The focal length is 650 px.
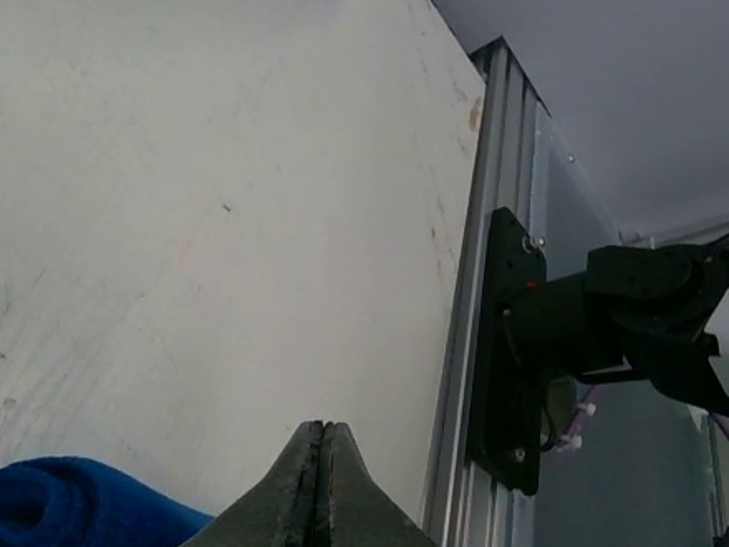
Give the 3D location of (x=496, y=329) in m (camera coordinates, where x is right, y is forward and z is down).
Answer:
(0.083, 0.406, 0.035)

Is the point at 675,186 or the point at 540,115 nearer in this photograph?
the point at 540,115

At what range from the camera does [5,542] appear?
144mm

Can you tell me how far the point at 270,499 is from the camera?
0.093m

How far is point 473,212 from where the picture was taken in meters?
0.465

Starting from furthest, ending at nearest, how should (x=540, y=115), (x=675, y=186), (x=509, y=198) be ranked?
1. (x=675, y=186)
2. (x=540, y=115)
3. (x=509, y=198)

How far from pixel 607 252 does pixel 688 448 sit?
1.547 feet

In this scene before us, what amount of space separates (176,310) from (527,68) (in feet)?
1.590

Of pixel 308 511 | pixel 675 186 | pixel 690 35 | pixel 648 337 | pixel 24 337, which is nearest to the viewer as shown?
pixel 308 511

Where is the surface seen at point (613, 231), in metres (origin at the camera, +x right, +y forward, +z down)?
(0.277, 0.722, -0.046)

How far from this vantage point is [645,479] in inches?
22.97

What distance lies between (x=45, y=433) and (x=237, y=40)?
203 mm

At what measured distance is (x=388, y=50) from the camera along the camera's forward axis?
1.416ft

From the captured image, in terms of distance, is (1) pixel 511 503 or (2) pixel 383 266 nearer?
(2) pixel 383 266

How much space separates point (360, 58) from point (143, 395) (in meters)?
0.261

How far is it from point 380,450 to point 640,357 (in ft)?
0.536

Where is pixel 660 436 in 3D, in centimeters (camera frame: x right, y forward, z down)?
(30.8, 65.8, 17.0)

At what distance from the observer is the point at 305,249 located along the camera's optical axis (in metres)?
0.308

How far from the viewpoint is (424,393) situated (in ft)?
1.157

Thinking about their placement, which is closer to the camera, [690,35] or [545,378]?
[545,378]

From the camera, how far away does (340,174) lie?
34.7 cm

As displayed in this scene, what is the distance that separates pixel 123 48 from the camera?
0.255 metres

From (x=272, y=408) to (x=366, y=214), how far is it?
0.135m
